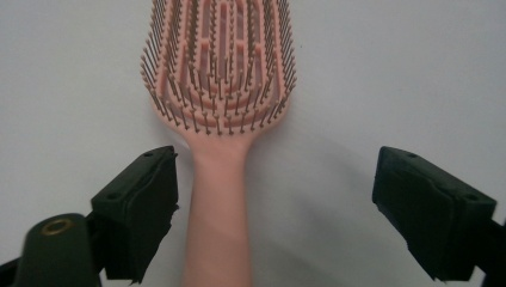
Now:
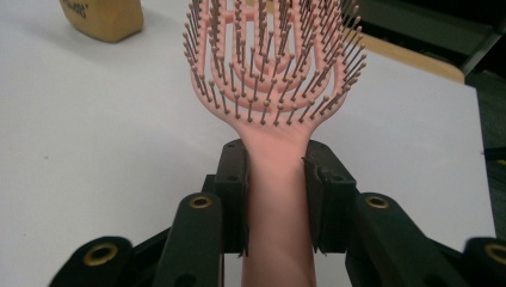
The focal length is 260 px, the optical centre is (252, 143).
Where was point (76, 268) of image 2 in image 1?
on the gripper
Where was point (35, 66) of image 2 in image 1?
out of view
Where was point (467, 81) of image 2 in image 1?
out of view
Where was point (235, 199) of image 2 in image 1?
on the gripper
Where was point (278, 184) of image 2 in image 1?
moved
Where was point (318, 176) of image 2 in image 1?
on the gripper
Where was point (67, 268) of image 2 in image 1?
on the gripper
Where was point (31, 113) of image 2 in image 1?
out of view
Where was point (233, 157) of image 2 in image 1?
on the gripper
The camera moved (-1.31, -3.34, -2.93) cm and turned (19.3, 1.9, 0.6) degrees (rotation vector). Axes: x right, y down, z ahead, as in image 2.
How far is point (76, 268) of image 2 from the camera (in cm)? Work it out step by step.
Same point in image 1: it moves with the camera, so can't triangulate
Depth ≈ 5.2 cm
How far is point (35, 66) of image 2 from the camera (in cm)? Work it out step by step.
Same point in image 1: out of view, so can't triangulate
Depth ≈ 24.8 cm
